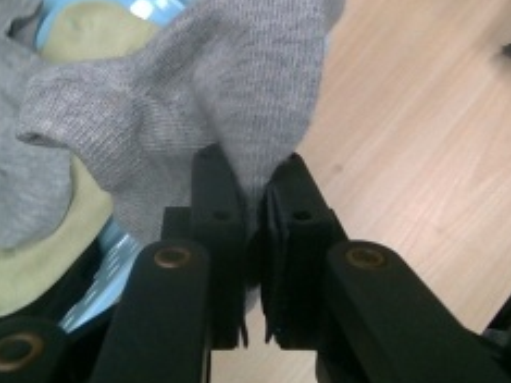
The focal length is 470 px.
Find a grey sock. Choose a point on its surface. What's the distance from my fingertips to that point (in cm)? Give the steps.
Where the fingertips would meet: pixel (238, 184), depth ≈ 11.4 cm
Grey sock: pixel (218, 83), depth ≈ 10.3 cm
Ahead = object depth − fingertip depth = 10.3 − 11.4 = -1.1 cm
Right of the fingertips ≈ -0.5 cm
Down from the fingertips ≈ -2.2 cm
Distance = √(ahead² + right² + down²) = √((-1.1)² + (-0.5)² + (-2.2)²) = 2.5 cm
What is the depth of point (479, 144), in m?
0.320
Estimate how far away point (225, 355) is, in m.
0.290
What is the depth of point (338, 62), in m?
0.303
